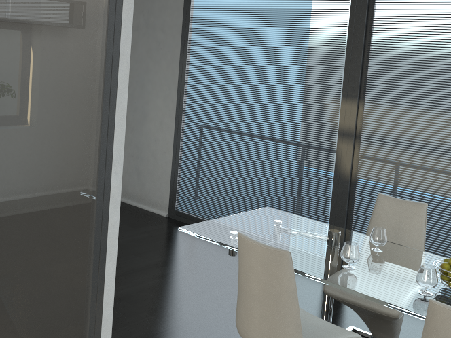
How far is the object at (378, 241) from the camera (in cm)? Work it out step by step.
Edges: (378, 226), (378, 252)
True size ≈ 15.1 cm
Size in pixels = 252 - 226 = 26 px
Focal length ≈ 600 px
Distance from the camera = focal length * true size / size in pixels = 600 * 15.1 / 26 = 348.5 cm
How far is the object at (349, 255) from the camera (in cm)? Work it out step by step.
Edges: (350, 241), (350, 269)
True size ≈ 15.2 cm
Size in pixels = 269 - 241 = 28 px
Distance from the camera = focal length * true size / size in pixels = 600 * 15.2 / 28 = 325.7 cm
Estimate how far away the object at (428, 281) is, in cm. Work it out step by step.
Edges: (427, 263), (427, 296)
True size ≈ 15.8 cm
Size in pixels = 296 - 263 = 33 px
Distance from the camera = focal length * true size / size in pixels = 600 * 15.8 / 33 = 287.3 cm
